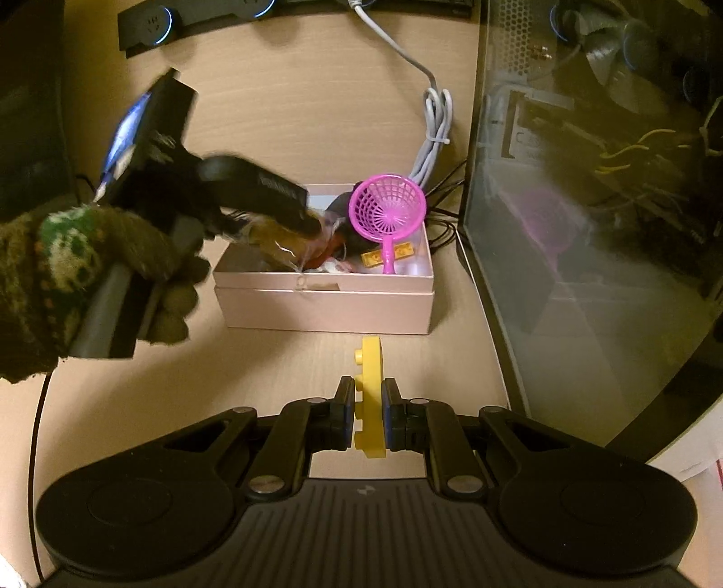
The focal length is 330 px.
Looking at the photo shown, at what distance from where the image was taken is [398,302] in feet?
0.953

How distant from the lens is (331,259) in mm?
322

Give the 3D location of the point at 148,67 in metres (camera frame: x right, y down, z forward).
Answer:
(-0.316, -0.354, 0.318)

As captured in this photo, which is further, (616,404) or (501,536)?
(616,404)

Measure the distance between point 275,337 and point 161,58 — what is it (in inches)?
17.10

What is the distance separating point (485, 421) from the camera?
0.276 ft

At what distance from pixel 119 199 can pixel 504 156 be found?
1.045 ft

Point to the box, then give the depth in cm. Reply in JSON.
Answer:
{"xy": [326, 305], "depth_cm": 29.6}

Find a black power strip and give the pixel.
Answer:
(203, 14)

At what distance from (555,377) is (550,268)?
72mm

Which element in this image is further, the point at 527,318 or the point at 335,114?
the point at 335,114

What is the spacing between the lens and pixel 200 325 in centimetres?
32.2

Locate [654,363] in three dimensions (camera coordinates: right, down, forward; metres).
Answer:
(0.122, 0.022, 0.104)

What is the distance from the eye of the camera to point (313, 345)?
12.03 inches

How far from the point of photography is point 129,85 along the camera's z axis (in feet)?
1.084

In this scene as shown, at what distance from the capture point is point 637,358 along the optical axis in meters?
0.116

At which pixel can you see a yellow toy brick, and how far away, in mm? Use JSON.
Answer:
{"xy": [371, 385], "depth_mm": 130}

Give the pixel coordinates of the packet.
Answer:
(280, 239)

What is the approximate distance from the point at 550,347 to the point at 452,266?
0.217 meters

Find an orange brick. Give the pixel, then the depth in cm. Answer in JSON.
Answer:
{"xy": [393, 253], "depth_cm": 33.6}

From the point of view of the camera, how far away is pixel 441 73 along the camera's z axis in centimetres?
34.5

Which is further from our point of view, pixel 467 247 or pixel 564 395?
pixel 467 247

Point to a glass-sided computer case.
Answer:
[587,203]
